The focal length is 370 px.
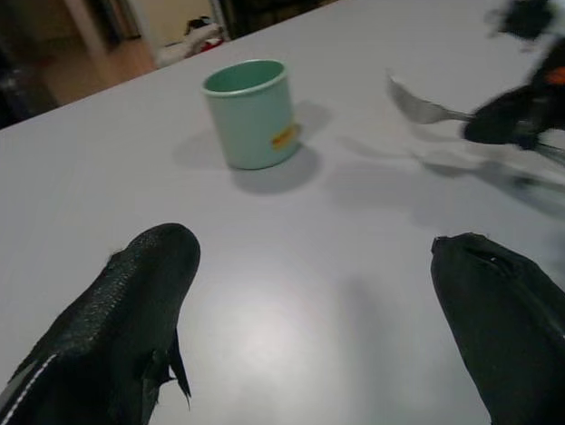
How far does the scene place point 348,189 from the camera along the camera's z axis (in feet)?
1.014

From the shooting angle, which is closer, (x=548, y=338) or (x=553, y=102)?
(x=548, y=338)

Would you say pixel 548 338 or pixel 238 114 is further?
pixel 238 114

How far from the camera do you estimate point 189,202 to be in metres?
0.331

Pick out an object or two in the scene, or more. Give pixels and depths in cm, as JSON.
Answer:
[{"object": "mug", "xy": [250, 111], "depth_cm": 30.7}, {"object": "fork", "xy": [420, 107], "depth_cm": 31.0}]

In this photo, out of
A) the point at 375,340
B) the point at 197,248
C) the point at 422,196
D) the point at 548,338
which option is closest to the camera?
the point at 548,338

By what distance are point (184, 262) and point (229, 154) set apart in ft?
0.869

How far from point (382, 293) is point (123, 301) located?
7.44 inches

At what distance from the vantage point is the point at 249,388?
0.197m

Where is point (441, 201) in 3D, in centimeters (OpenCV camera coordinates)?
(12.0, -0.8, 28.0)

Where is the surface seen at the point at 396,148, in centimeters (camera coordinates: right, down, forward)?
(10.5, -5.9, 34.1)

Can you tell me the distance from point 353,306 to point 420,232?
0.254ft

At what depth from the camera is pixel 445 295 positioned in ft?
0.301

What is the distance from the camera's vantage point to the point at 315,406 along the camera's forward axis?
18.5 cm

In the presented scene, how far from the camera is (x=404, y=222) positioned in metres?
0.270

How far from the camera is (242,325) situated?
0.226m

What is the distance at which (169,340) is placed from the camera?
81 mm
